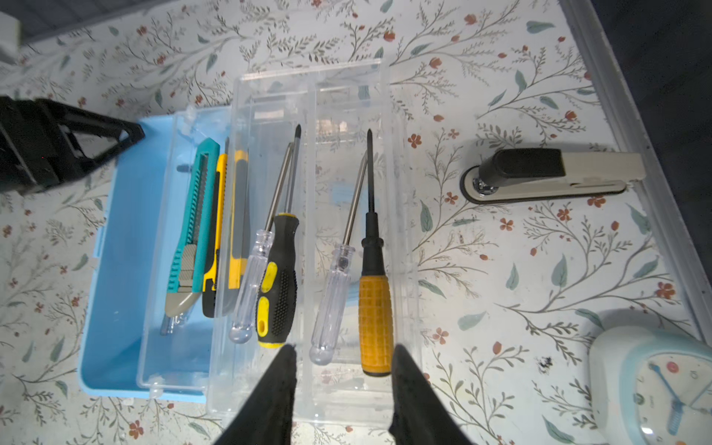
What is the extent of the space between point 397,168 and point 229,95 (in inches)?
10.44

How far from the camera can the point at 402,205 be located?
295mm

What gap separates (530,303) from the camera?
0.835 ft

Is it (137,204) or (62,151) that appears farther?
(137,204)

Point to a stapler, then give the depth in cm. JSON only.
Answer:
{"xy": [550, 177], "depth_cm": 22.7}

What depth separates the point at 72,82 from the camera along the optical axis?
0.419m

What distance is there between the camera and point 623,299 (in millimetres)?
244

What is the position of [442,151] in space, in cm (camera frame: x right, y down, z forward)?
(11.9, -7.4, 30.1)

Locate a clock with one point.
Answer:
(655,385)

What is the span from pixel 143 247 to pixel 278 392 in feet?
1.071

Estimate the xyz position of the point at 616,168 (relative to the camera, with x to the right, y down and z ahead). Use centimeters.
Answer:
(25.5, -4.2, 23.3)

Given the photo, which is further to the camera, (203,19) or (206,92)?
(203,19)

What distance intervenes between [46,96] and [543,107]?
752mm

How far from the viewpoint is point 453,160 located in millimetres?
297

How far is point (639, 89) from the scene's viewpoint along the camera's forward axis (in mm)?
308

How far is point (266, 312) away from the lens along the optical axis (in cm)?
16.0

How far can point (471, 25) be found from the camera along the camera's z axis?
32.8 centimetres

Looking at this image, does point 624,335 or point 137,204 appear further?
point 137,204

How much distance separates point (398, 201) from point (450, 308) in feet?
0.402
